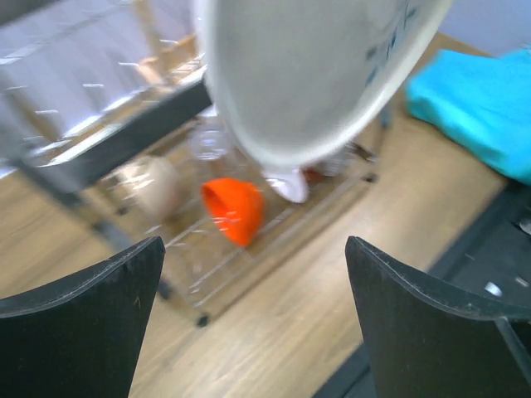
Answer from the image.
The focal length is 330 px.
**Should the camera swing left or right to carry the beige cup away from the centre of the view?**
Right.

**Which way should the gripper move sideways to bump into the beige cup, left or right, from the camera's view?**
Left.

